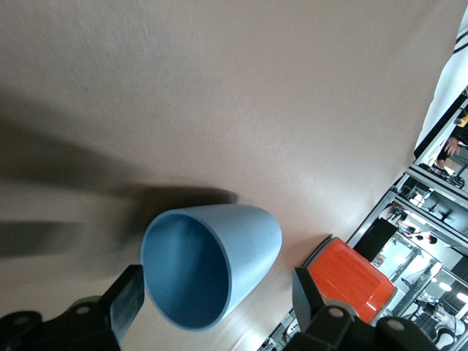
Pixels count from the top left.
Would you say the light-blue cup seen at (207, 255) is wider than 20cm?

No

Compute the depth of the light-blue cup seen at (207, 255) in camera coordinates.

It's 9.3in away.

